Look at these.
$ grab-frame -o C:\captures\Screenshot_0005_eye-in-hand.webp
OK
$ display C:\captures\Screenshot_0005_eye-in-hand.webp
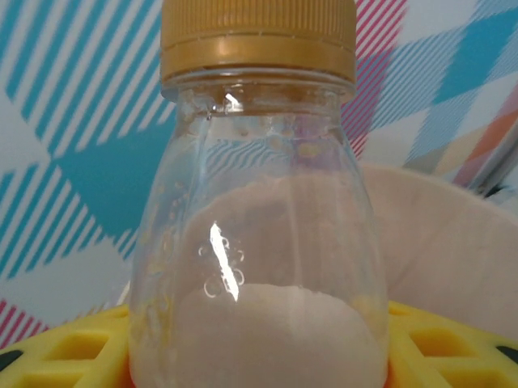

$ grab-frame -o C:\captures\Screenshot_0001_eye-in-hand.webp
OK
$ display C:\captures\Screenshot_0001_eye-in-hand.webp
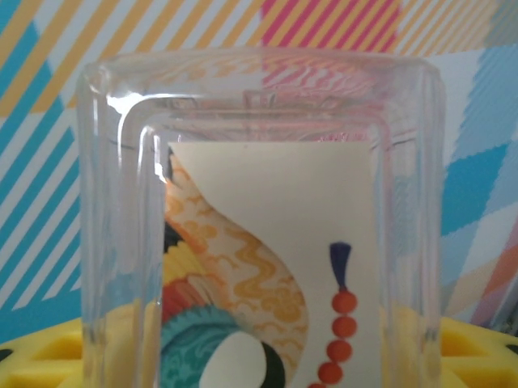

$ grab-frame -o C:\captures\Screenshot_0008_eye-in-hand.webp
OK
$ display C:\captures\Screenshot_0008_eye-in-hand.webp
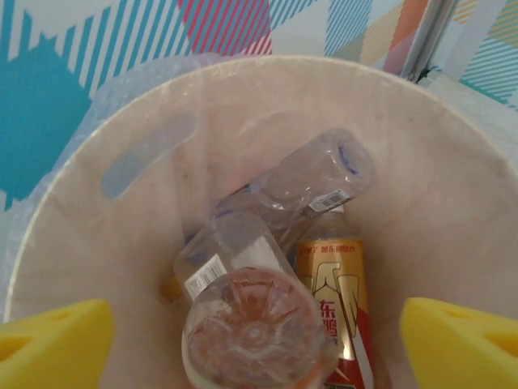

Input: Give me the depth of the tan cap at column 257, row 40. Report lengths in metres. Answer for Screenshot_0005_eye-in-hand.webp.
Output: 0.056 metres
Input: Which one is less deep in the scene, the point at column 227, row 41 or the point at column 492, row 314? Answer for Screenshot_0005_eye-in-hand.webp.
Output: The point at column 227, row 41
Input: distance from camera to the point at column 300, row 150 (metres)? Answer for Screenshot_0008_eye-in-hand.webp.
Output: 0.259 metres
